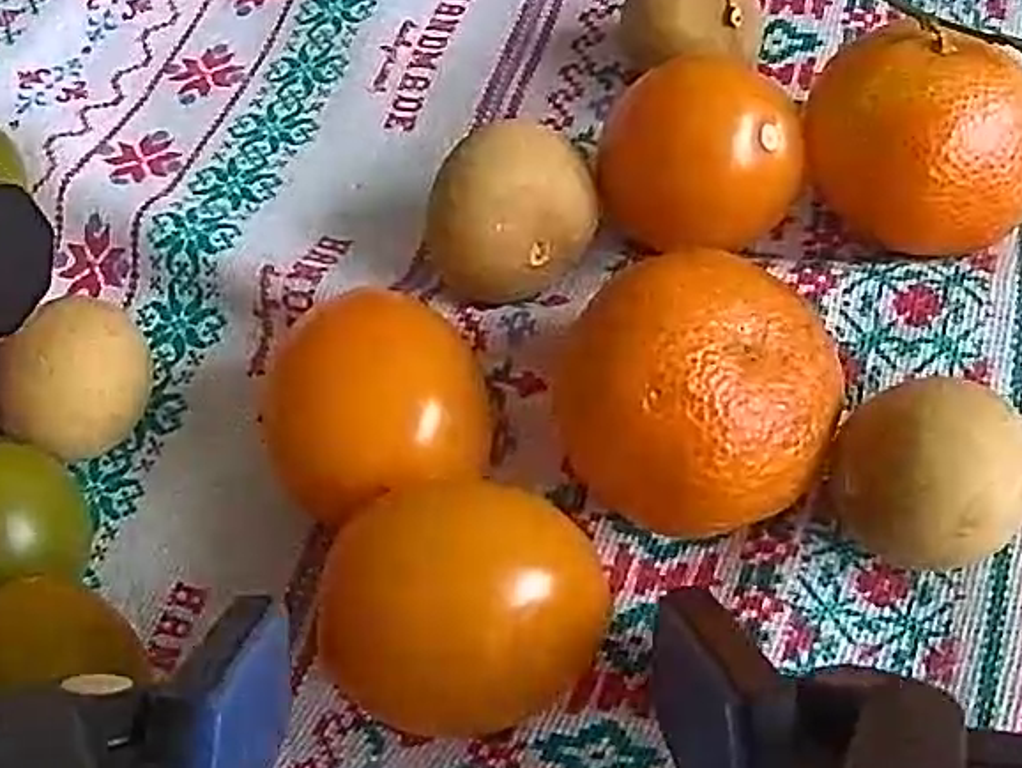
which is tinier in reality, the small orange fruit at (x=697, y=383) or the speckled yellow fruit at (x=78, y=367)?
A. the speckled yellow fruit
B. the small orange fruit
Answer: A. the speckled yellow fruit
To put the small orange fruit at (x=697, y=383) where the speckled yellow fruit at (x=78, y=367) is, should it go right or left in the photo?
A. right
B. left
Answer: B. left
